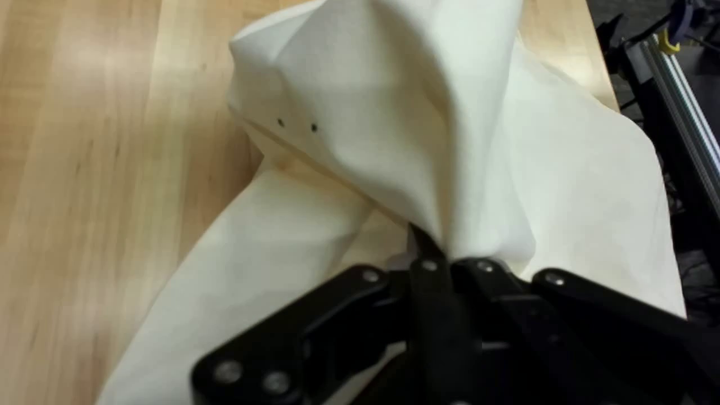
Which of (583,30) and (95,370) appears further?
(583,30)

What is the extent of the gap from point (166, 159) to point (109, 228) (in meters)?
0.052

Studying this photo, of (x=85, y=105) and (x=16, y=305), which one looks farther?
(x=85, y=105)

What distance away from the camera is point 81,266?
21.3cm

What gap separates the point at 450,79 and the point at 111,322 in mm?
198

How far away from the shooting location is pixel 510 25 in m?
0.151

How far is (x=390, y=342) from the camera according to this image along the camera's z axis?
12.5cm

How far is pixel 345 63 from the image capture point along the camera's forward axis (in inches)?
5.96

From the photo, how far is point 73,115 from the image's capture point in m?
0.244

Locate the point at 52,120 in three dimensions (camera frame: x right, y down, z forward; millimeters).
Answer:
(-179, -48, 239)

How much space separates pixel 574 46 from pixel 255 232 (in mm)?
390

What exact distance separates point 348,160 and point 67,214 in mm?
168

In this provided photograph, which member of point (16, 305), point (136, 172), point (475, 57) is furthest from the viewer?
point (136, 172)

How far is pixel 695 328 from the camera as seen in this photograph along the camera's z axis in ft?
0.327

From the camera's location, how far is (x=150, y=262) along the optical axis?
22.6 cm

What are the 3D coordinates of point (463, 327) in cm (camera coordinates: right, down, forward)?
(2.3, 2.8, 9.2)

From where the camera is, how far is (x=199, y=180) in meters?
0.254

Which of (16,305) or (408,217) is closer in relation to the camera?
(408,217)

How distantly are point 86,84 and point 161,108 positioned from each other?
0.044 metres

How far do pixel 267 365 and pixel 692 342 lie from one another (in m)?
0.095

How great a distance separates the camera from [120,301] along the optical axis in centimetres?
21.2

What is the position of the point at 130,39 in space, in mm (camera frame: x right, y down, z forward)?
(-153, -109, 274)

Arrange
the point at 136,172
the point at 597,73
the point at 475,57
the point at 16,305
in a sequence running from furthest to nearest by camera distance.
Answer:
the point at 597,73, the point at 136,172, the point at 16,305, the point at 475,57
